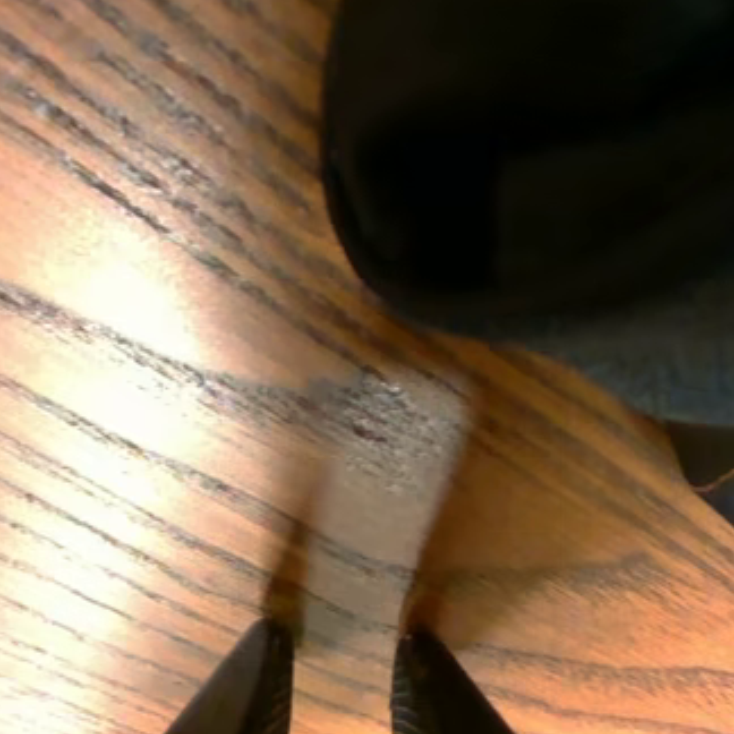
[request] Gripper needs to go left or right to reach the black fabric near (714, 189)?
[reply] right
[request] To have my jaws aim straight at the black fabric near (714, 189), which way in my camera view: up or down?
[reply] up
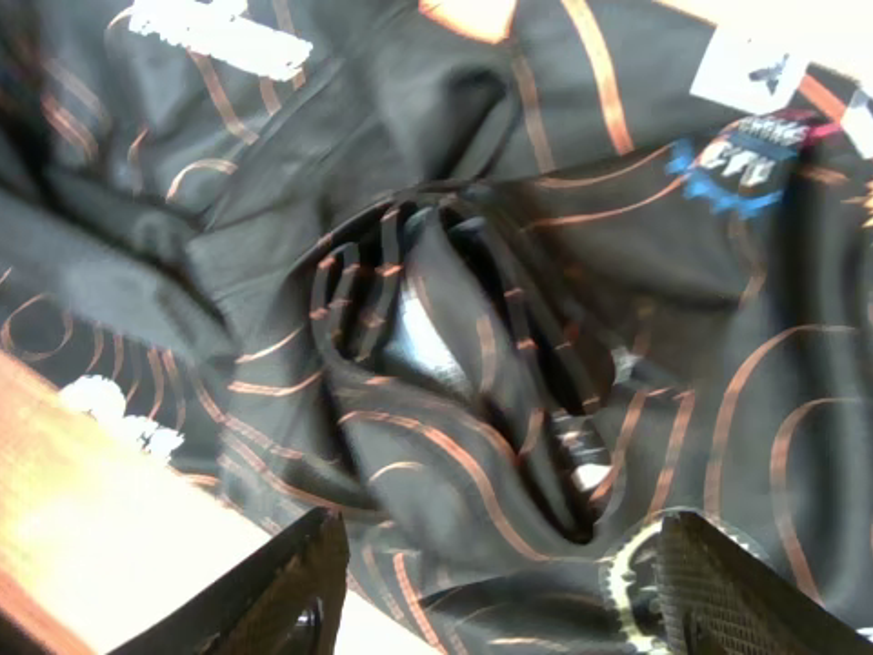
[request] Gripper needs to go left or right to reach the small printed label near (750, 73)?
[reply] right
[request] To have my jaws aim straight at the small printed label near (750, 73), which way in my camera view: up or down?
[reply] up
